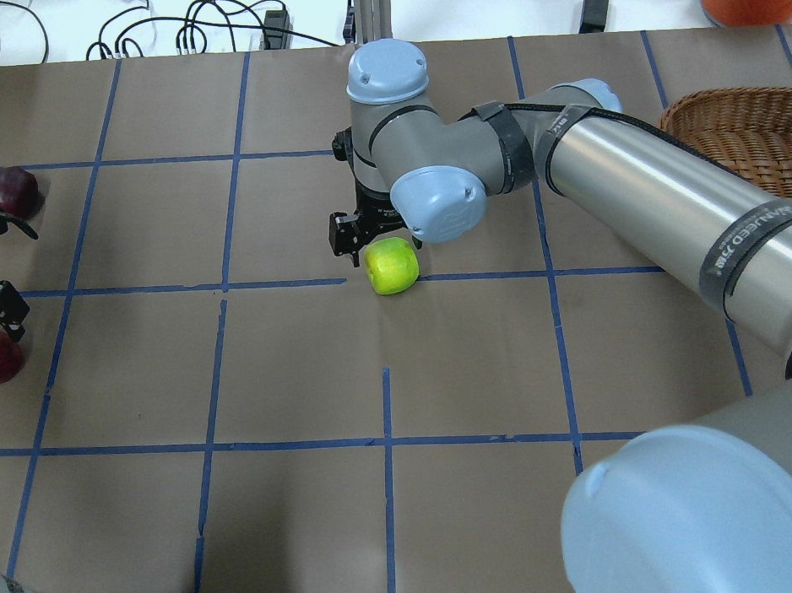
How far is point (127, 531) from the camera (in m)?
0.757
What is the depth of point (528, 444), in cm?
77.3
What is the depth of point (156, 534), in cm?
75.3
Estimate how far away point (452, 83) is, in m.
1.031
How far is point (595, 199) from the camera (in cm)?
45.2
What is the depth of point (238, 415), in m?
0.809
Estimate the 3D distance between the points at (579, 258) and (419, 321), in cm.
25.9
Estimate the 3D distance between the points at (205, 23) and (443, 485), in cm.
102.4
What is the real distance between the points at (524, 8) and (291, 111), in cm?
55.6
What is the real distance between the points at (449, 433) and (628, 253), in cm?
38.1
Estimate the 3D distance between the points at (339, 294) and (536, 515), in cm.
39.9
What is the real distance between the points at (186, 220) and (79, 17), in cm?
66.7
